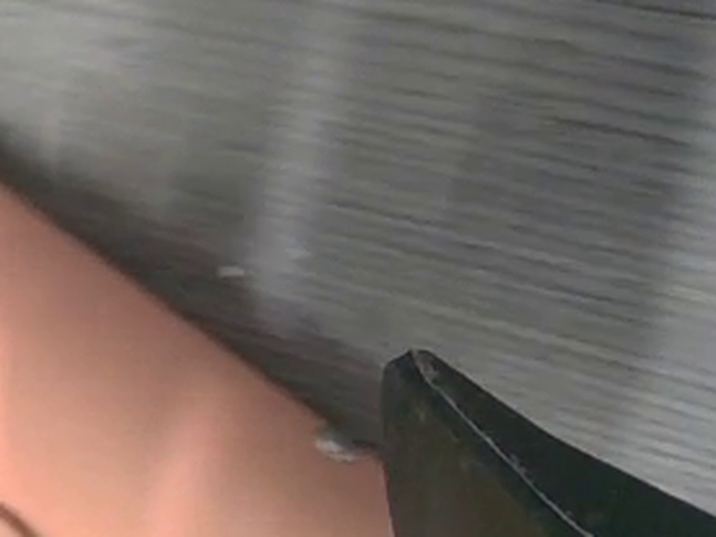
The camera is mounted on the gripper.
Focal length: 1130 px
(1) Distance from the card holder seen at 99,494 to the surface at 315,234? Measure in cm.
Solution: 5.2 centimetres
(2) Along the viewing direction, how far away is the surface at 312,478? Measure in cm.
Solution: 16.8 centimetres
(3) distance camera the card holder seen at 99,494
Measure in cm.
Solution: 17.0 centimetres
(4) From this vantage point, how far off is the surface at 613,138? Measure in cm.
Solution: 15.8 centimetres
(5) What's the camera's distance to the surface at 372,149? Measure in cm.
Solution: 16.5 centimetres
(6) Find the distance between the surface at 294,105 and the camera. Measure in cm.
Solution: 16.5 centimetres
